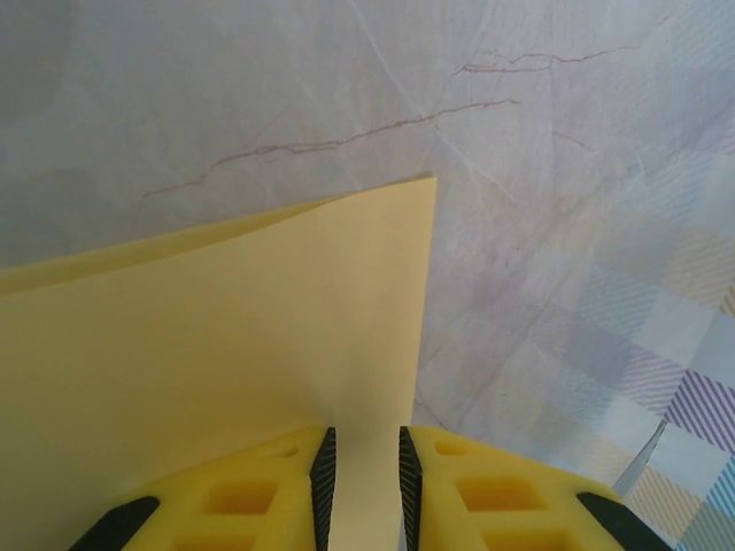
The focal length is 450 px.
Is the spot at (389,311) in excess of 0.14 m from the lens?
No

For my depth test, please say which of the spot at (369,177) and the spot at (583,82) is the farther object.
The spot at (583,82)

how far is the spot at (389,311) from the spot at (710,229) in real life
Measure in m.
Roughly 0.285 m

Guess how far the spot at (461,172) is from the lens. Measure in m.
Roughly 0.088 m

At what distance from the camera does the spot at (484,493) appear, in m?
Roughly 0.069 m

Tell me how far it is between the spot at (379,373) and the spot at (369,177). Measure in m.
Roughly 0.043 m

